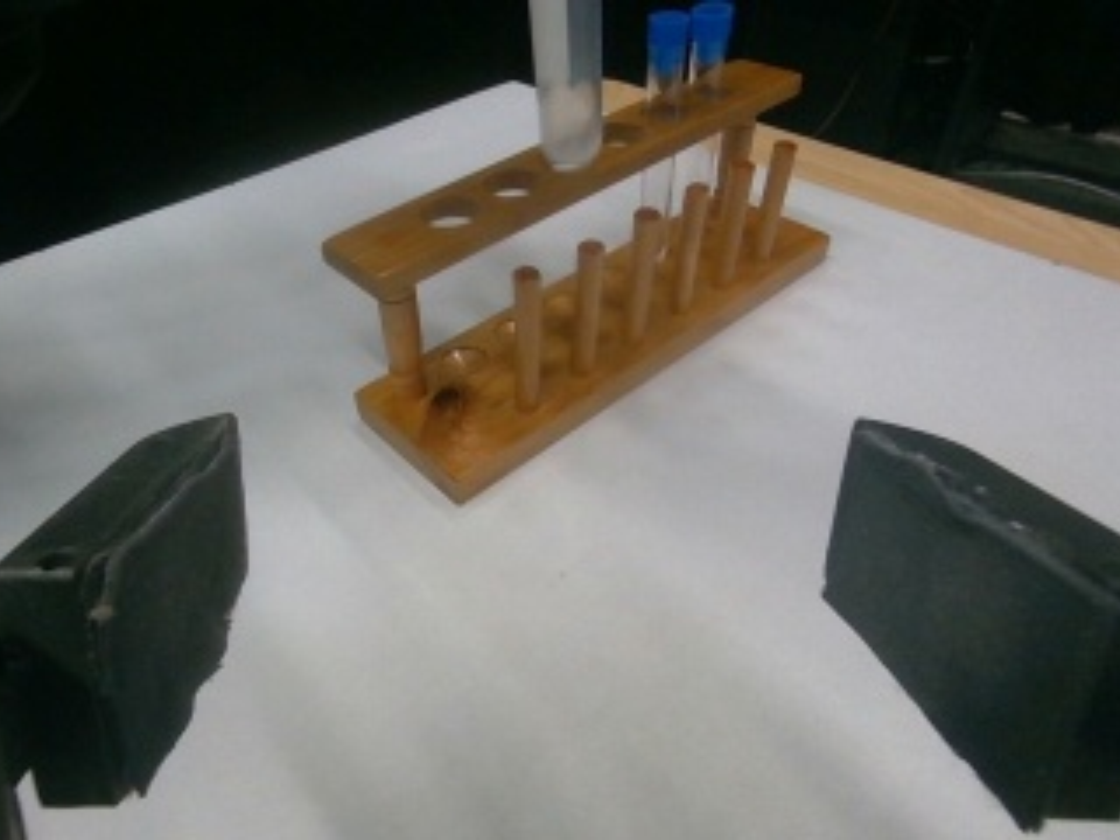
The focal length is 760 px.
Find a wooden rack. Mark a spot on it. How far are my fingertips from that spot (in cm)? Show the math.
Where the fingertips would meet: at (520, 463), depth ≈ 11.2 cm
Wooden rack: at (481, 397), depth ≈ 30.4 cm
Ahead = object depth - fingertip depth = 30.4 - 11.2 = 19.2 cm
Right of the fingertips ≈ -0.1 cm
Down from the fingertips ≈ -1.5 cm
Total distance = sqrt(ahead^2 + right^2 + down^2) = sqrt(19.2^2 + (-0.1)^2 + (-1.5)^2) = 19.3 cm
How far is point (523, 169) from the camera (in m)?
0.293
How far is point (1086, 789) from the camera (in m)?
0.067
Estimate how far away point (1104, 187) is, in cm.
160.0
